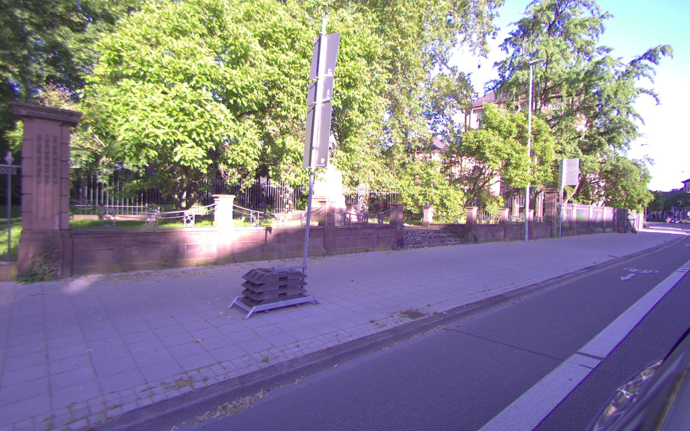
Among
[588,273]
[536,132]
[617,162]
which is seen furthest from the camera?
[617,162]

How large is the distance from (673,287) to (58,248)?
1163 centimetres

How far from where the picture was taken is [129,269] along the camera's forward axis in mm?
6683

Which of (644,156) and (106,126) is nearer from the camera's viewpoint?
(106,126)

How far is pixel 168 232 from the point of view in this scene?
7.11m

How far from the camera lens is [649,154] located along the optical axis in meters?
31.5

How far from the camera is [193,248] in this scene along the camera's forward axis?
24.5 ft

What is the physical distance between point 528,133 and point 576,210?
9.21 m

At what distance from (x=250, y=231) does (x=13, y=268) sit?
4.07 metres

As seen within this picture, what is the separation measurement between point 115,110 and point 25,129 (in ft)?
4.18

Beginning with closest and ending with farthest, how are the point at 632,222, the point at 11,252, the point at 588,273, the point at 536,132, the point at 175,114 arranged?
the point at 175,114 < the point at 11,252 < the point at 588,273 < the point at 536,132 < the point at 632,222

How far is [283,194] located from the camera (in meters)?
29.4

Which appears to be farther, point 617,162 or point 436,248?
point 617,162

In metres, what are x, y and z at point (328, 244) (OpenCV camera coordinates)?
(-0.44, 0.77, 9.81)

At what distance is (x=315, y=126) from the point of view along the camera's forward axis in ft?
17.3

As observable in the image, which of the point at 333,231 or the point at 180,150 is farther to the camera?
the point at 333,231

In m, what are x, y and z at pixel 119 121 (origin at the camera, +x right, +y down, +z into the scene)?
(-3.83, -1.54, 6.04)

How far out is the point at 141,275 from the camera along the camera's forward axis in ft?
20.9

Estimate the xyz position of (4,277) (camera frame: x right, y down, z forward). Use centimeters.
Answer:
(-534, 93, 557)

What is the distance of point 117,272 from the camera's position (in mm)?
6470

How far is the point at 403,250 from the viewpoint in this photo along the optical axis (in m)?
11.2

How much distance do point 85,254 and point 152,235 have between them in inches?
43.4

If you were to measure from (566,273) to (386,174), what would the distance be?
27.8 m
